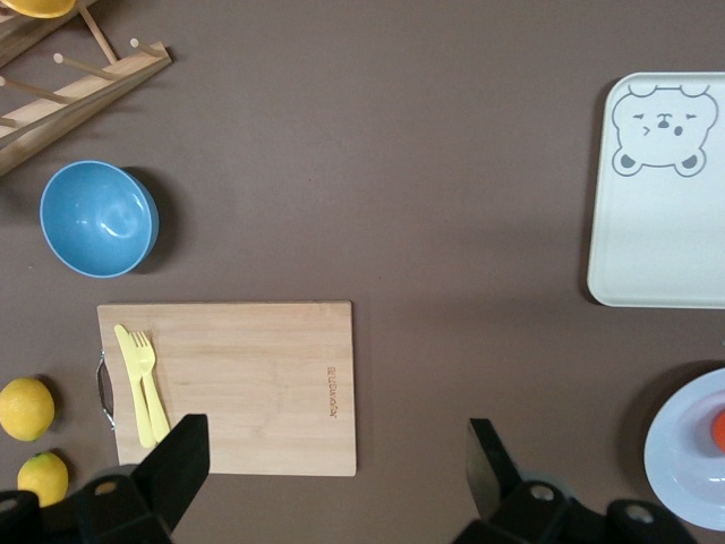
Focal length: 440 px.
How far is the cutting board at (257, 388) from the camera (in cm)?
59.4
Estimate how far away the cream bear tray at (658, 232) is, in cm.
50.8
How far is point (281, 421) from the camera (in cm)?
58.1
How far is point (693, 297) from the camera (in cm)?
52.7
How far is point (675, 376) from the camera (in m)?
0.551
